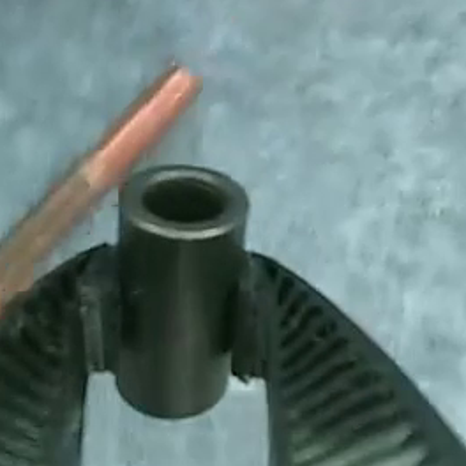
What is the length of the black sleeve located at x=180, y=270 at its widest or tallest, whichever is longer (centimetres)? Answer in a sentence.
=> The estimate for the length of the black sleeve located at x=180, y=270 is 3.7 cm.
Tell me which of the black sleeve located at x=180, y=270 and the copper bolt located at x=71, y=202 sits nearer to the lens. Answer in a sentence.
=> Out of the black sleeve located at x=180, y=270 and the copper bolt located at x=71, y=202, closest to the camera is the black sleeve.
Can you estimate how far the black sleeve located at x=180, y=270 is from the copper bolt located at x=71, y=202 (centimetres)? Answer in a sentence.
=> The 3D distance between the copper bolt located at x=71, y=202 and the black sleeve located at x=180, y=270 comes to 6.5 cm.
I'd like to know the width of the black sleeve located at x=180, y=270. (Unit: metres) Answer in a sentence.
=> The real width of the black sleeve located at x=180, y=270 is roughly 0.017 m.
